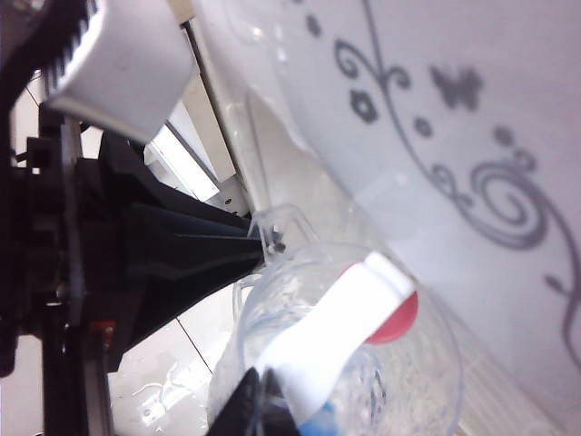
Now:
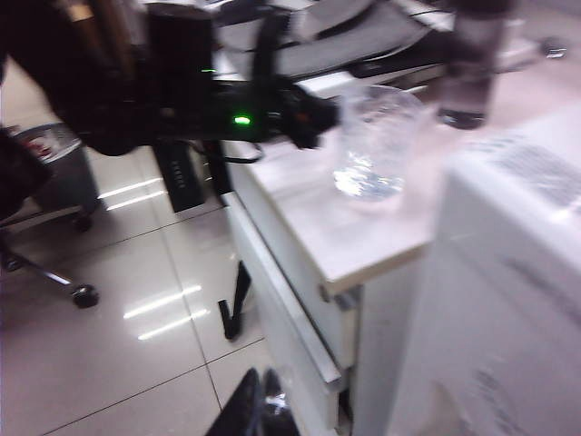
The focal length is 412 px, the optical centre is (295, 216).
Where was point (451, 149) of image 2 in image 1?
out of view
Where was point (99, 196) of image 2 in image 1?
out of view
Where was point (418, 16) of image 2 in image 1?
out of view
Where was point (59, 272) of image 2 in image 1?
out of view
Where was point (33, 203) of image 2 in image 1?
out of view
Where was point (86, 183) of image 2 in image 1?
out of view
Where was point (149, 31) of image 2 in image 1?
moved
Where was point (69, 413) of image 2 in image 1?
out of view
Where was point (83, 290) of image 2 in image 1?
out of view
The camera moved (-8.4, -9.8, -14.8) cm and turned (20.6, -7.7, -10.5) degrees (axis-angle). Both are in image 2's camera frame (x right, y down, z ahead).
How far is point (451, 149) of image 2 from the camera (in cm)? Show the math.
Match in image 1: out of view, so can't triangulate
Depth ≈ 54.4 cm
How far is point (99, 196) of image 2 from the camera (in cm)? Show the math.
Match in image 1: out of view, so can't triangulate
Depth ≈ 173.6 cm
